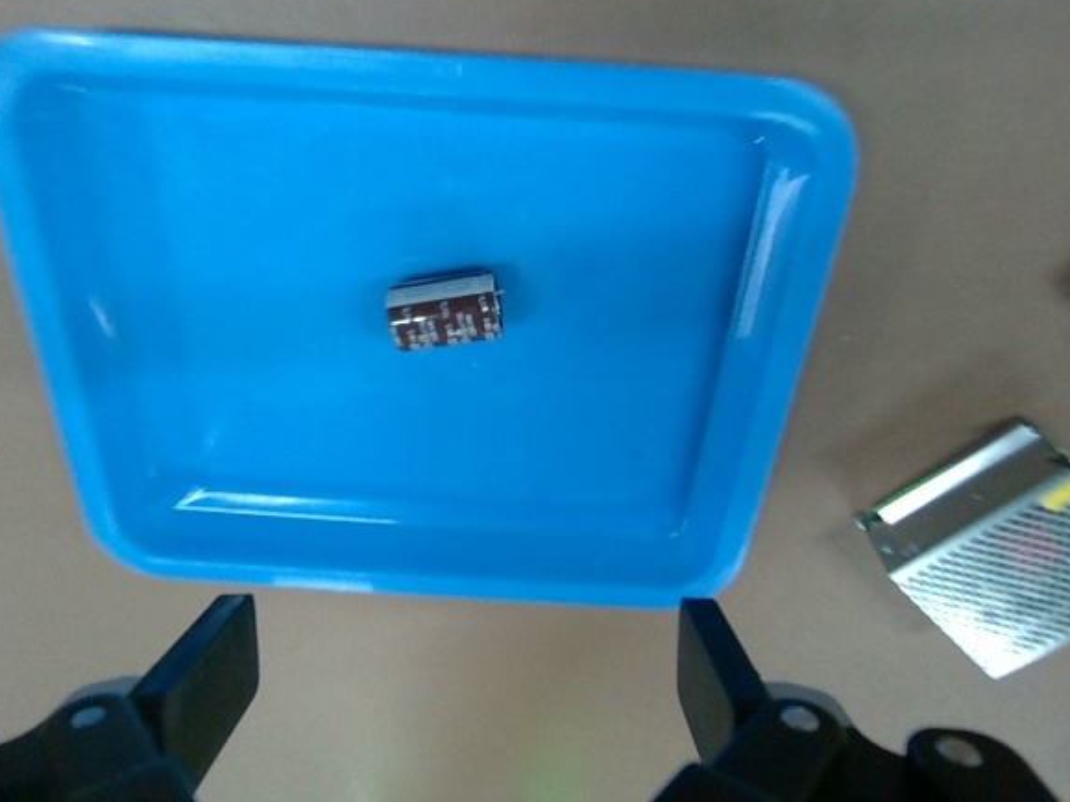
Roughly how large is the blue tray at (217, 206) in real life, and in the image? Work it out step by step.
Actual size ≈ 33.5 cm
Opposite edges: (23, 299), (805, 344)
Size in the image = √((805 − 23)² + (344 − 299)²) = 783 px
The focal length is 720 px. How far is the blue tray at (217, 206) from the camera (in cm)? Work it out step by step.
Depth = focal length × actual size / size in the image = 720 × 33.5 / 783 = 30.8 cm
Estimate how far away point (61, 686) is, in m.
0.46
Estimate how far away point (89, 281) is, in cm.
31.4
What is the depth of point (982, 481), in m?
0.35
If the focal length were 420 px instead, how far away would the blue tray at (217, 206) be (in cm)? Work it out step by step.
Depth = focal length × actual size / size in the image = 420 × 33.5 / 783 = 18.0 cm
